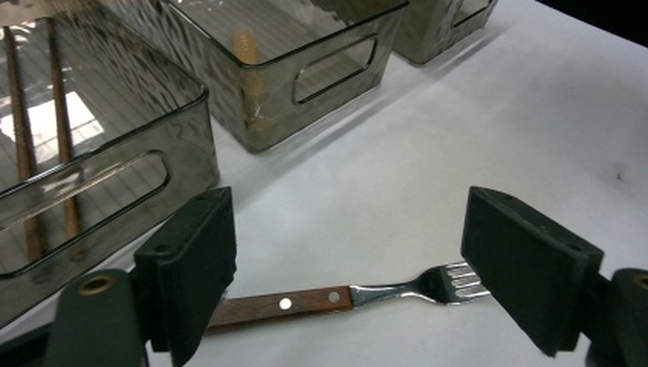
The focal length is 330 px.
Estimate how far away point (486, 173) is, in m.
0.261
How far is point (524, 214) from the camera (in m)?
0.080
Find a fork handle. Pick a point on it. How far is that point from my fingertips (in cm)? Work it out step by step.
Where the fingertips would meet: at (352, 205), depth ≈ 11.4 cm
Fork handle: at (246, 311), depth ≈ 17.4 cm
Ahead = object depth - fingertip depth = 17.4 - 11.4 = 6.0 cm
Right of the fingertips ≈ -5.0 cm
Down from the fingertips ≈ 6.0 cm
Total distance = √(ahead² + right² + down²) = √(6.0² + (-5.0)² + 6.0²) = 9.8 cm
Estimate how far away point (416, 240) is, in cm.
21.9
